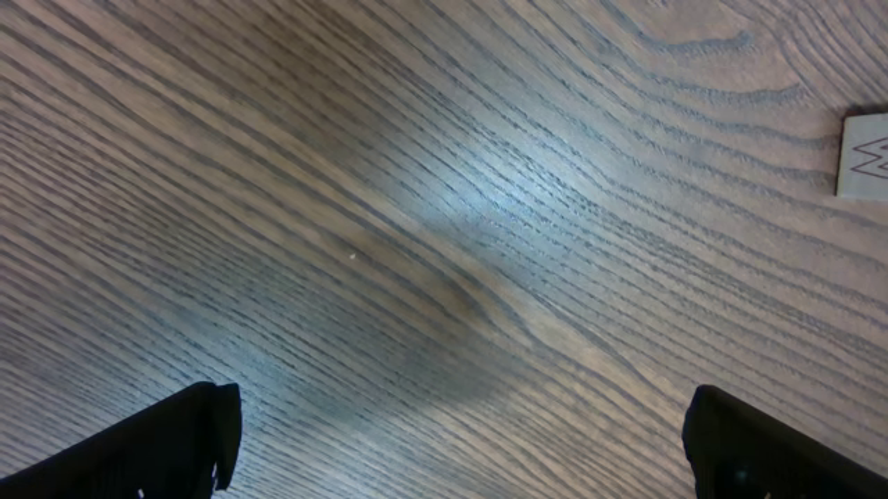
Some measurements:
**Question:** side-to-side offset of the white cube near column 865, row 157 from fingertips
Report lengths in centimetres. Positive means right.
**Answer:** 15.5

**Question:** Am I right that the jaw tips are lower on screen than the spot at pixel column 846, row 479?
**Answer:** no

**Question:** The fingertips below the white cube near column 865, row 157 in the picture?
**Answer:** yes

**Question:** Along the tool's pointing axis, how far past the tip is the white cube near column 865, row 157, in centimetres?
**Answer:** 9.2

